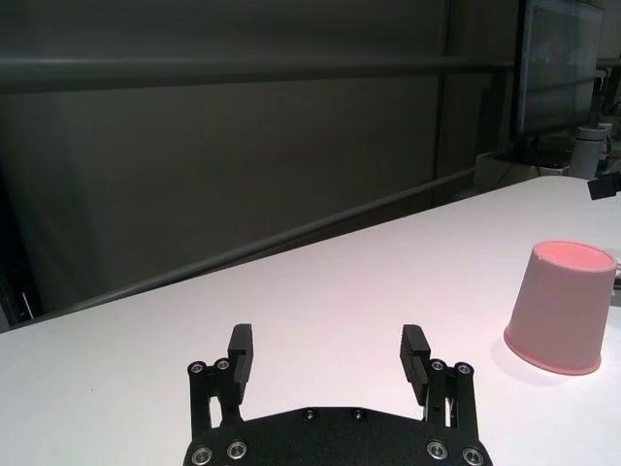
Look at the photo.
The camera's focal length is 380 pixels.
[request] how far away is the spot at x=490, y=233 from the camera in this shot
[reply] Roughly 0.527 m.
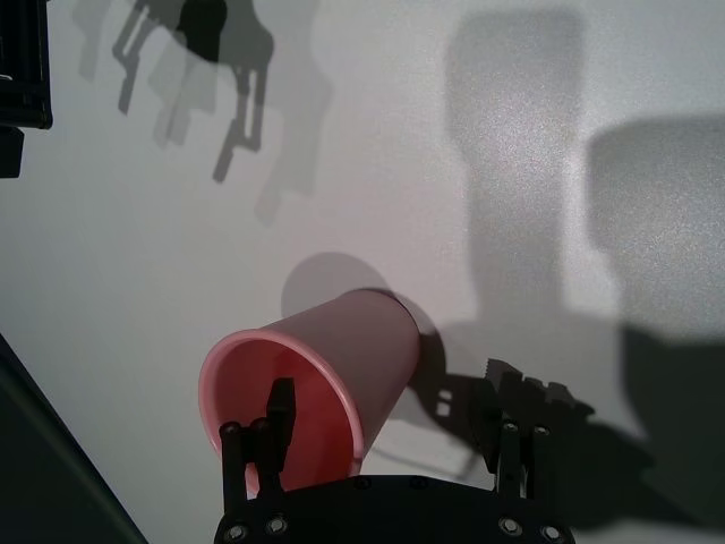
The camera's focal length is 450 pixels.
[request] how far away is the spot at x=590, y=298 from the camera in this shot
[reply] Roughly 0.174 m.
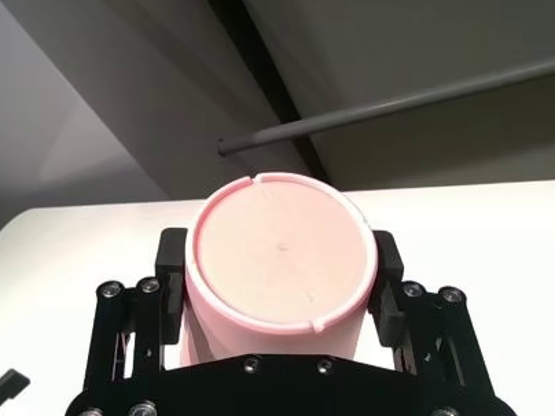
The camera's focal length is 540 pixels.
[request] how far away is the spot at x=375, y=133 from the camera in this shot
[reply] Roughly 1.037 m.
